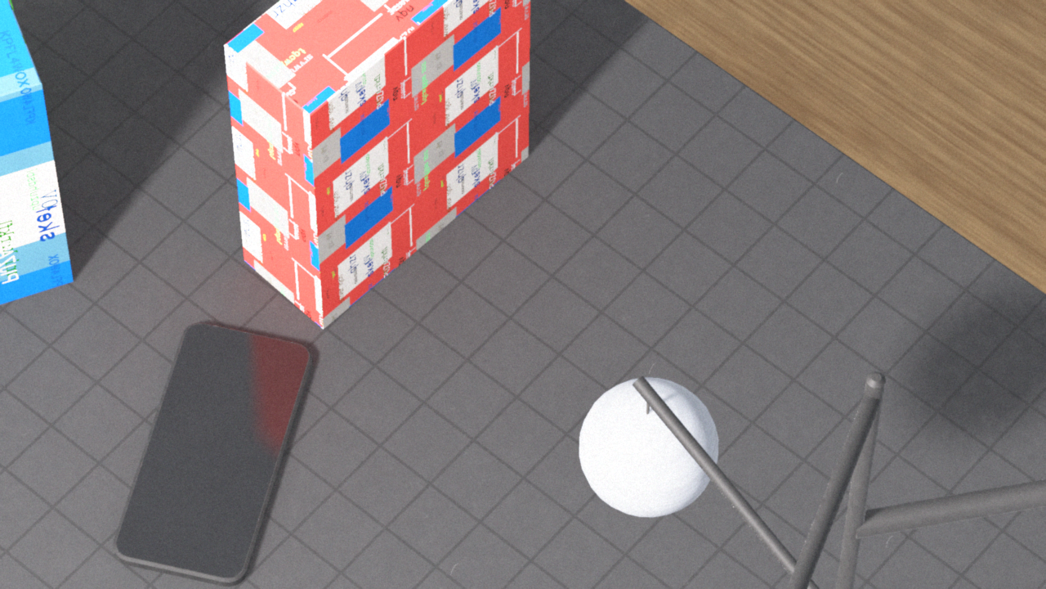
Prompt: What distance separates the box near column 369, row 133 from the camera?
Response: 7.3 ft

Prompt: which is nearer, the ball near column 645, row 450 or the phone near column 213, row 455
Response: the ball

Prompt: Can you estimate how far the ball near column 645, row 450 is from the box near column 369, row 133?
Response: 1.1 ft

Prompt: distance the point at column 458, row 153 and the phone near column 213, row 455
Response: 0.7 ft

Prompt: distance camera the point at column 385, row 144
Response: 7.4 ft

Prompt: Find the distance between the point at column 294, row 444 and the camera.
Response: 7.6 ft

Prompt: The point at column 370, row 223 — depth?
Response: 7.6 ft

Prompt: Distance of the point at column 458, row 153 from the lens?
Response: 7.7 ft

